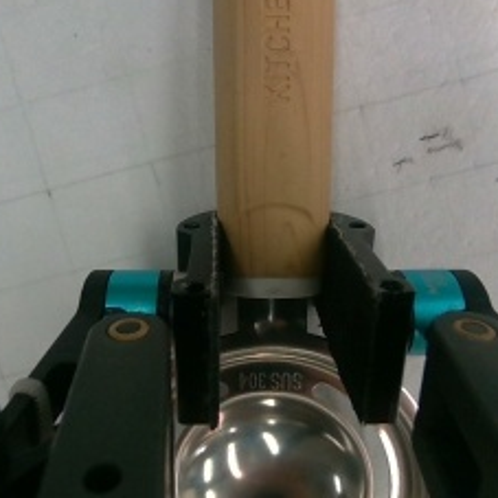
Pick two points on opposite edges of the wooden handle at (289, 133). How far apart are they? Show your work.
Actual size ≈ 2.1 cm
Edge pixels: (216, 133), (330, 133)
Size in pixels = 330 - 216 = 114 px
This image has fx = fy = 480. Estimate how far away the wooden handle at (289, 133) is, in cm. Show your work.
Distance = focal length × actual size / size in pixels = 480 × 2.1 / 114 = 8.8 cm
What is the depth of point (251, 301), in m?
0.089
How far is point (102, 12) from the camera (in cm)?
10.4
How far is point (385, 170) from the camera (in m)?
0.106
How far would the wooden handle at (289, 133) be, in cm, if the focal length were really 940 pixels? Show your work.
Distance = focal length × actual size / size in pixels = 940 × 2.1 / 114 = 17.3 cm
